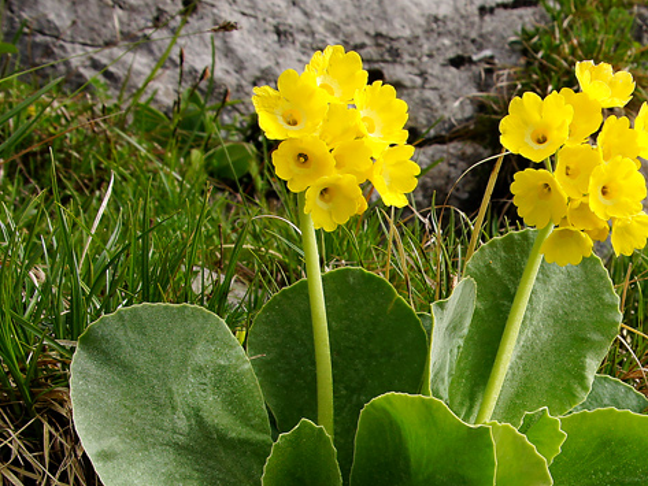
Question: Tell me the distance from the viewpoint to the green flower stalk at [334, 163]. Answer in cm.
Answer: ~28.1 cm.

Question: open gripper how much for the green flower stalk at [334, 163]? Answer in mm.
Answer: ~33 mm.

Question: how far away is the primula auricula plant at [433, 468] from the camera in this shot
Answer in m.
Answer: ~0.297 m.

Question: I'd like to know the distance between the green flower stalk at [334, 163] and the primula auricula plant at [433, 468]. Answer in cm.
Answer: ~7.6 cm.

